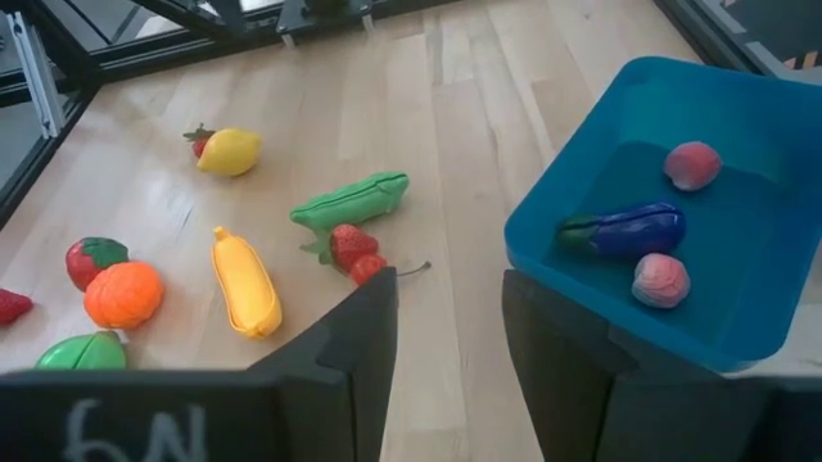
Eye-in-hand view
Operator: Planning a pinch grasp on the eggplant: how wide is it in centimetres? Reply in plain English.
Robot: It measures about 3.0 centimeters.
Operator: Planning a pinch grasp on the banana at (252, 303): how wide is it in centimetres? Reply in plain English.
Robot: It measures about 3.3 centimeters.
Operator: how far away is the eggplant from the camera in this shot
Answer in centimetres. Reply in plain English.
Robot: About 25.4 centimeters from the camera.
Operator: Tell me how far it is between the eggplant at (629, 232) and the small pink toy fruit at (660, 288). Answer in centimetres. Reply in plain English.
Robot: It's about 3.7 centimeters.
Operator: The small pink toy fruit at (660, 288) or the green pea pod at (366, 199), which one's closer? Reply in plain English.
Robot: It's the small pink toy fruit.
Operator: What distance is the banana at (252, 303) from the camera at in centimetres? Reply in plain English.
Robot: Roughly 27.7 centimeters.
